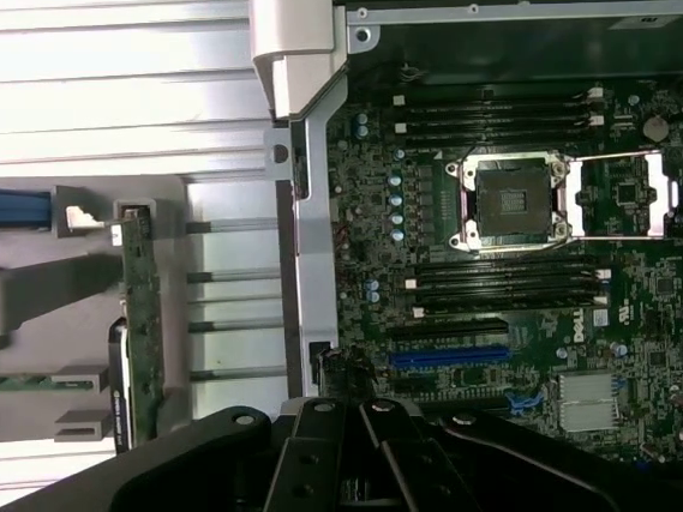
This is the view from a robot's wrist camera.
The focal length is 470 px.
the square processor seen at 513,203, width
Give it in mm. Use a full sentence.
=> Width-wise, the square processor seen at 513,203 comes in at 58 millimeters.
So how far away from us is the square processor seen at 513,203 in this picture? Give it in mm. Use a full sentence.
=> The square processor seen at 513,203 appears at a camera distance of 360 millimeters.
